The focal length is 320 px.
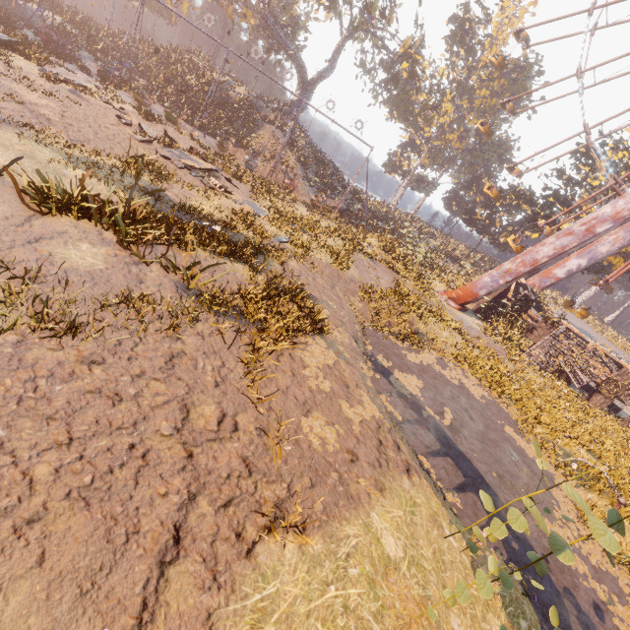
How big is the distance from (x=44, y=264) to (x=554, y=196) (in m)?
36.2

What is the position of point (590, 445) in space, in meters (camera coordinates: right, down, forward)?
(11.46, 5.43, 13.12)

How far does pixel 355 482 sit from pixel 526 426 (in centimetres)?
1082

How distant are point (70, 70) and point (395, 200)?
48.9m

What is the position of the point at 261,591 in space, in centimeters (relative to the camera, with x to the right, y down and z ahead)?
(-58, 297, 338)

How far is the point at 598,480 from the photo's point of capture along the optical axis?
10.6m

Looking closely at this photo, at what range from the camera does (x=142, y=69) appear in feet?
107

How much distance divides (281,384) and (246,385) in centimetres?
78

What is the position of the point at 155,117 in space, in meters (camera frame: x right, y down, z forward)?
(-10.23, -12.62, 20.14)

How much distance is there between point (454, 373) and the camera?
43.6 ft

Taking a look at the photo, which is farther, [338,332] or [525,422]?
[525,422]

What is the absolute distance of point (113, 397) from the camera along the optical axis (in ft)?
13.9

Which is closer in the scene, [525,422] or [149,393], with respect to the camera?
[149,393]

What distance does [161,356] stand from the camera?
17.0 feet

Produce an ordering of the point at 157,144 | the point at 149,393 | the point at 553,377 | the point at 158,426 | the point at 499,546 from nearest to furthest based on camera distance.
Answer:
the point at 158,426 → the point at 149,393 → the point at 499,546 → the point at 157,144 → the point at 553,377

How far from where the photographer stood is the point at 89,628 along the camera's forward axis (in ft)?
8.46

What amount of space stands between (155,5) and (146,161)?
54696 millimetres

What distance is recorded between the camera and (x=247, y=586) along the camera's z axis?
3354 mm

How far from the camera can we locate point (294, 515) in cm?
424

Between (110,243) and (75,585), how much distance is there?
20.4 ft

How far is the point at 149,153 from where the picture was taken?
14.4 metres

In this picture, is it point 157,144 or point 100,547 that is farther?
point 157,144

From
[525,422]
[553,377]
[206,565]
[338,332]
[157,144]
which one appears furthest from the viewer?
[553,377]
